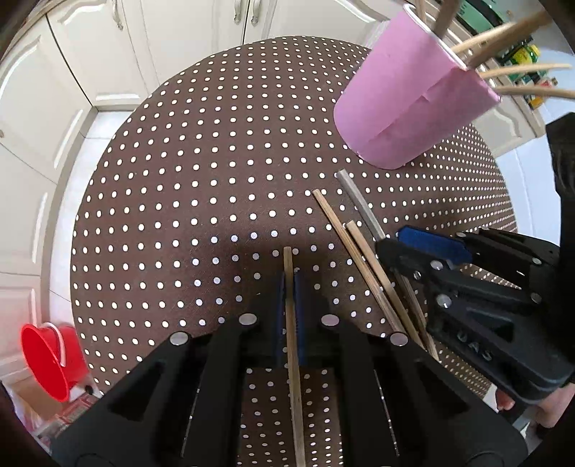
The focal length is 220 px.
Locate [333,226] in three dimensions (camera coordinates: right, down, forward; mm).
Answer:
(28, 2, 135)

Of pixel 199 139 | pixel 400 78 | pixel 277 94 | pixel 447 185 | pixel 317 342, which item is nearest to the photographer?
pixel 317 342

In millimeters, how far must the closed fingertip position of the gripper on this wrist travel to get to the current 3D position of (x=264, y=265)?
18

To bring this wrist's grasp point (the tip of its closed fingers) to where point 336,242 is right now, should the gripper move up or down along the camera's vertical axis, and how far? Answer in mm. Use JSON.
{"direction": "up", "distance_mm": 22}

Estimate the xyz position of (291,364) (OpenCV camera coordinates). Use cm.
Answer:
(0.1, 8.3, 11.1)

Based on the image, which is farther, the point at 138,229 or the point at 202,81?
the point at 202,81

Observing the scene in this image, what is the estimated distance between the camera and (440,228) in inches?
6.46

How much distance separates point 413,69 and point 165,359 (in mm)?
163

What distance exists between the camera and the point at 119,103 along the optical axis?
2.292ft

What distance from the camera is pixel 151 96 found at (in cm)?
12.6

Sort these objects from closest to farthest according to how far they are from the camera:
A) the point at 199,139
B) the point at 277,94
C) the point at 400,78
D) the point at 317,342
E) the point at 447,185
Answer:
1. the point at 317,342
2. the point at 400,78
3. the point at 199,139
4. the point at 277,94
5. the point at 447,185

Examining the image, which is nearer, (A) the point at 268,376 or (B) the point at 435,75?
(B) the point at 435,75

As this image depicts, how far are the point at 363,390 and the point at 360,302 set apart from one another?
8.9cm

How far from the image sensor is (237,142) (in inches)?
5.30

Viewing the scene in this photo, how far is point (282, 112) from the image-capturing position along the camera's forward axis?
0.148 m

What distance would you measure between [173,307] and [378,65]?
0.601ft

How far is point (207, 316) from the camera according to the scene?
0.110 m

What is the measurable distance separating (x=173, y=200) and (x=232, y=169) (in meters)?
0.041

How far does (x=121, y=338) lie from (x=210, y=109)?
0.534ft

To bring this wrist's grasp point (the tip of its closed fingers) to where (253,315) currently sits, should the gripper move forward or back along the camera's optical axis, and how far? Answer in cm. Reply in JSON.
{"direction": "back", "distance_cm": 5.1}

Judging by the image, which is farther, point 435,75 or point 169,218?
point 169,218

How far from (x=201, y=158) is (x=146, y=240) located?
60mm

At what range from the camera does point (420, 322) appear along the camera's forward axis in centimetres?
13.1

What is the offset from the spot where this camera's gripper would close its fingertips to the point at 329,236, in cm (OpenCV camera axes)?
(2.5, -2.6, 0.4)

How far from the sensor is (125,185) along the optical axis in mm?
111

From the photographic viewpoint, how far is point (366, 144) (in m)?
0.145

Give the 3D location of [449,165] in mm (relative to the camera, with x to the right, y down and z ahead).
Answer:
(174, -61, 188)
